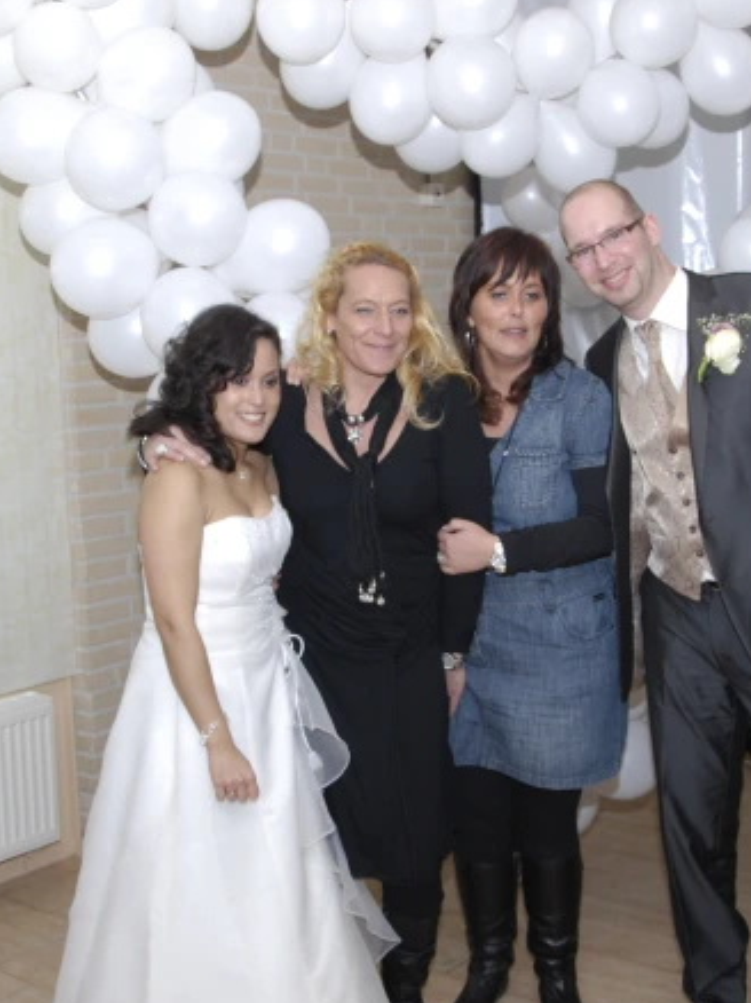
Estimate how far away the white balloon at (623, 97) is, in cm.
334.4
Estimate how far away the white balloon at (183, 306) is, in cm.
309.0
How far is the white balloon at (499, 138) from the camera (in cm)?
343.9
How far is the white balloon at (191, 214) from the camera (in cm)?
302.7
